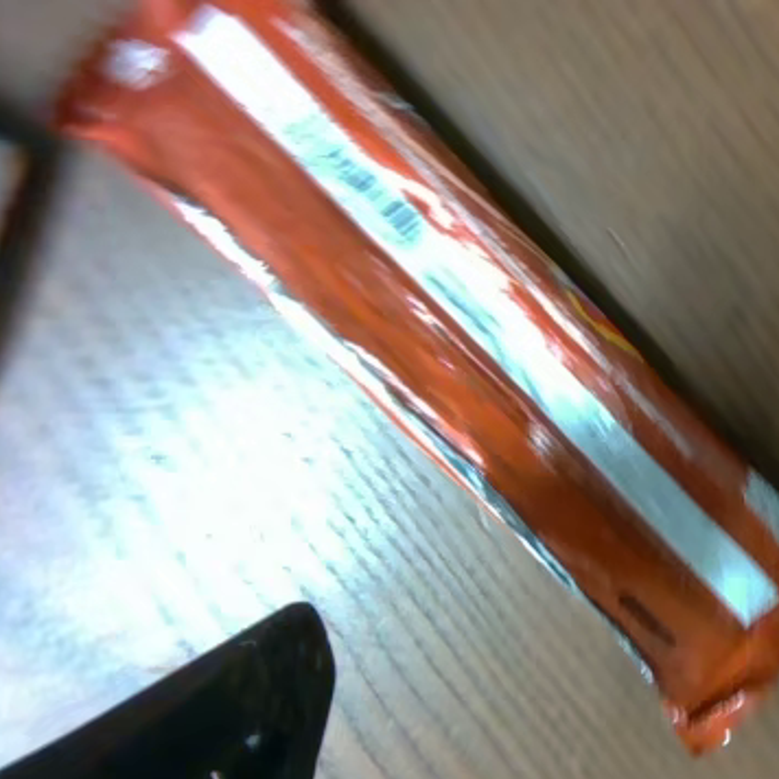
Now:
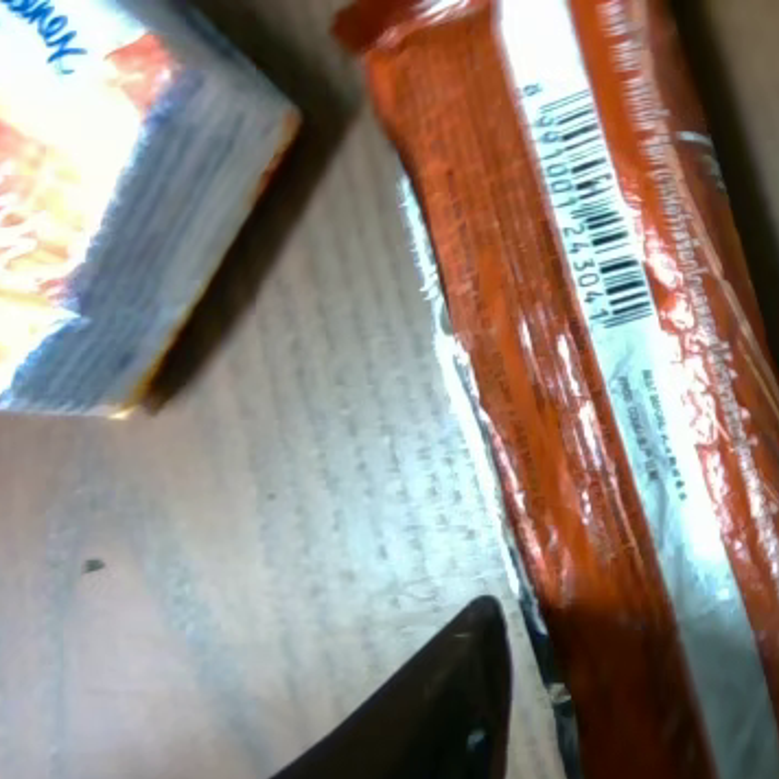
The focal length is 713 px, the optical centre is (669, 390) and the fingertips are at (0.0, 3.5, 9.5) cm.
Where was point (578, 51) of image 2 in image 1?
[288, 72]
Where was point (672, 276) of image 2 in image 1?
[430, 196]
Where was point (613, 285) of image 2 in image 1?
[397, 222]
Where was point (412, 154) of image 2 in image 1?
[190, 179]
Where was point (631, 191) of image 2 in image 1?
[375, 154]
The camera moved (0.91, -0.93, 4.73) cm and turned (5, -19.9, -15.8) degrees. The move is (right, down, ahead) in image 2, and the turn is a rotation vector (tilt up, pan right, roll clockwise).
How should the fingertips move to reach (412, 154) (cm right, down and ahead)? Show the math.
Match in image 1: (190, 179)
Lens distortion: small
Without the rotation = (190, 179) rotated by (-5, 19.9, 15.8) degrees = (548, 196)
Shift in x = 548 - 412 = 136 px
Pixels from centre = 548 - 669 = -121 px
Depth = (focal length · move right - pixels from centre · move ahead) / shift = (713 · 0.91 - (-121) · 4.73) / 136 = (648.83 - (-572.33)) / 136 = 1221.16 / 136 = 9.0 cm
Right of the camera = (x - centre x) · depth / focal length = (412 - 669) · 9.0 / 713 = -3.2 cm
Down from the camera = (y - centre y) · depth / focal length = (154 - 390) · 9.0 / 713 = -3.0 cm
Offset = (right, down, depth) - fingertips = (-3.2, -3.0, 9.0) - (0.0, 3.5, 9.5) = (-3.2, -6.5, -0.5) cm
Is that point where the fingertips would close? no
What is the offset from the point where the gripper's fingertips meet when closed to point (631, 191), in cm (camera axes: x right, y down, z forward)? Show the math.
Match in image 1: (375, 154)
Lens distortion: small
Without the rotation = (375, 154) rotated by (-5, 19.9, 15.8) degrees = (698, 201)
Shift in x = 698 - 631 = 67 px
Pixels from centre = 698 - 669 = 29 px
Depth = (focal length · move right - pixels from centre · move ahead) / shift = (713 · 0.91 - 29 · 4.73) / 67 = (648.83 - 137.17) / 67 = 511.66 / 67 = 7.6 cm
Right of the camera = (x - centre x) · depth / focal length = (631 - 669) · 7.6 / 713 = -0.4 cm
Down from the camera = (y - centre y) · depth / focal length = (191 - 390) · 7.6 / 713 = -2.1 cm
Offset = (right, down, depth) - fingertips = (-0.4, -2.1, 7.6) - (0.0, 3.5, 9.5) = (-0.4, -5.6, -1.9) cm
Is that point where the fingertips would close? no
